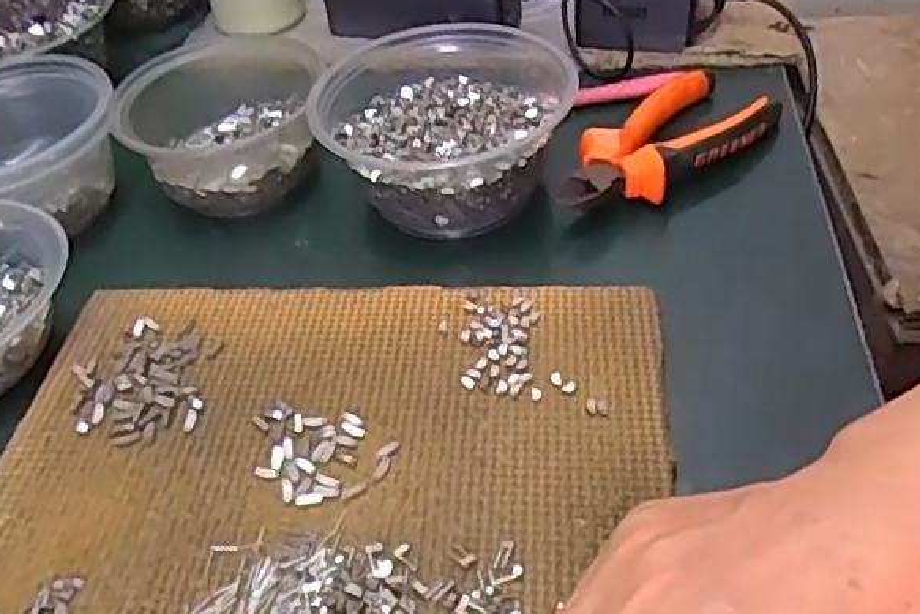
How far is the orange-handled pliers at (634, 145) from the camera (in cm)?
48.7
